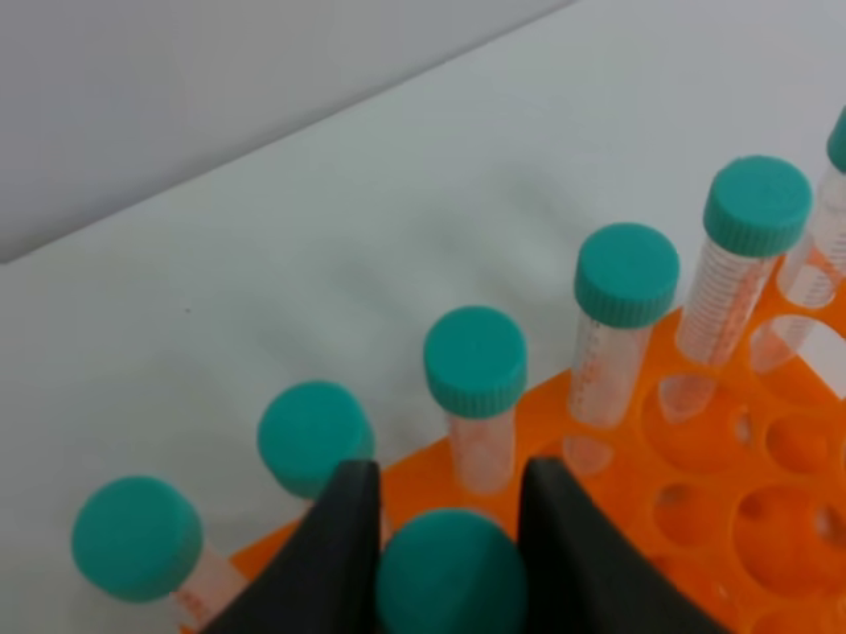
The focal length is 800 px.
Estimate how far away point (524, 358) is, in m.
0.157
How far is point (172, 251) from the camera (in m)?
0.331
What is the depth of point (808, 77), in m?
0.361
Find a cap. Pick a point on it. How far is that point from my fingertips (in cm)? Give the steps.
Where the fingertips would meet: at (452, 516), depth ≈ 12.4 cm
Cap: at (136, 542), depth ≈ 14.1 cm
Ahead = object depth - fingertip depth = 14.1 - 12.4 = 1.7 cm
Right of the fingertips ≈ -5.4 cm
Down from the fingertips ≈ 0.8 cm
Total distance = √(ahead² + right² + down²) = √(1.7² + (-5.4)² + 0.8²) = 5.7 cm
